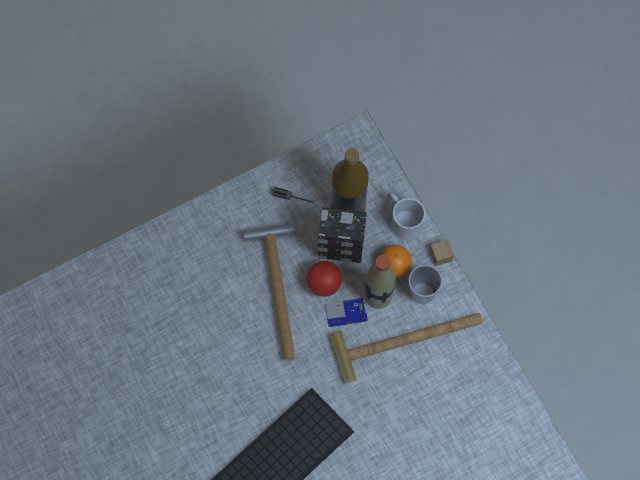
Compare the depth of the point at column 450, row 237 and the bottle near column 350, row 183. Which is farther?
The point at column 450, row 237.

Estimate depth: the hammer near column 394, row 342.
3.81 m.

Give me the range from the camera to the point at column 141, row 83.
4.85 m.

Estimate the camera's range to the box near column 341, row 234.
3.76 m.

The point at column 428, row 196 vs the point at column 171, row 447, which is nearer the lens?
The point at column 171, row 447.

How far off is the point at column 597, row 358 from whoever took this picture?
4.61 m.

